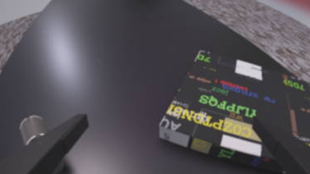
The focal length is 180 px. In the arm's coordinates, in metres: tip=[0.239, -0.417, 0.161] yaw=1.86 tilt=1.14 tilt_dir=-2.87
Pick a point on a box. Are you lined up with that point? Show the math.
Box: at (232, 106)
Spot straight below the gripper: (166, 171)
Gap right in the picture: about 0.072 m
Gap up in the picture: about 0.066 m
Picture right, in the arm's axes = (cos(yaw), sin(yaw)) = (cos(1.86), sin(1.86)) = (-0.285, 0.958)
Picture up, in the arm's axes = (-sin(yaw), cos(yaw)) = (-0.958, -0.285)
Move = gap right * picture right + gap up * picture up = 0.072 * (-0.285, 0.958) + 0.066 * (-0.958, -0.285) = (-0.084, 0.050) m
Goal = tip + move = (0.239, -0.417) + (-0.084, 0.050) = (0.155, -0.367) m
Length of the move = sqrt((-0.084)^2 + 0.050^2) = 0.098 m
Lined up (within 0.02 m)? 0.098 >= 0.02, so no
